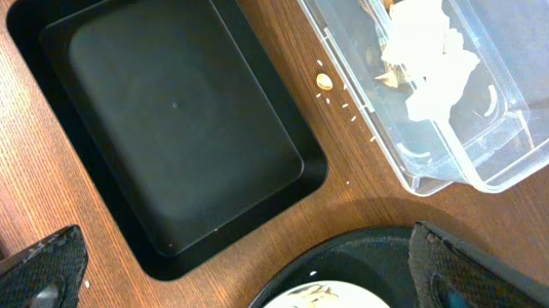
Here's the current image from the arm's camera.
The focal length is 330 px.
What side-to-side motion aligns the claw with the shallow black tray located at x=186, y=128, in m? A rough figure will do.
Left 0.06 metres

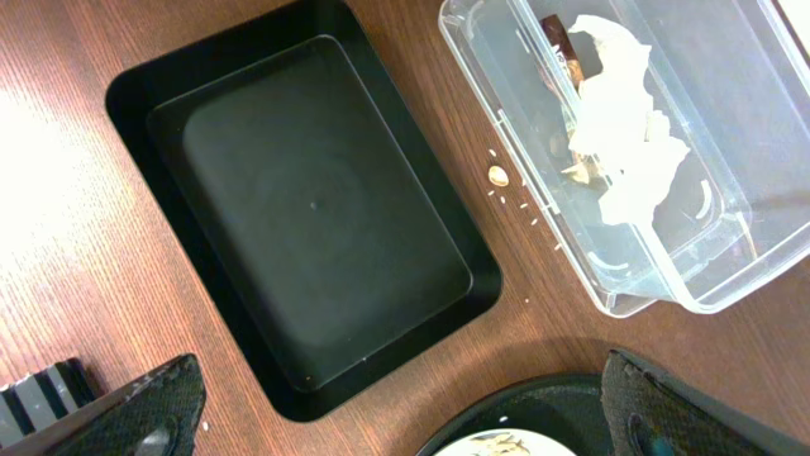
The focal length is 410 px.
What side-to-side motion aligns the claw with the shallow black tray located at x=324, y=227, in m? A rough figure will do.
Left 0.07 metres

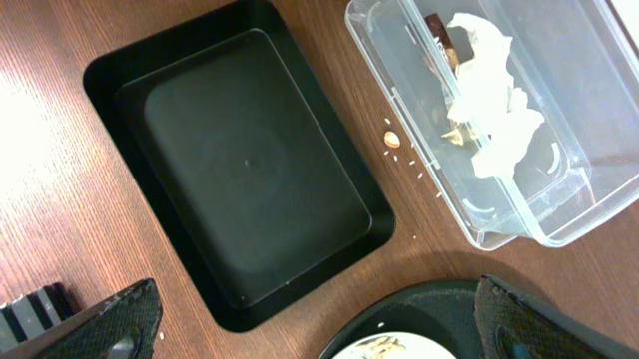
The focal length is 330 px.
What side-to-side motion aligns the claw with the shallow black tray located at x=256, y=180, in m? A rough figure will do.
Left 0.07 metres

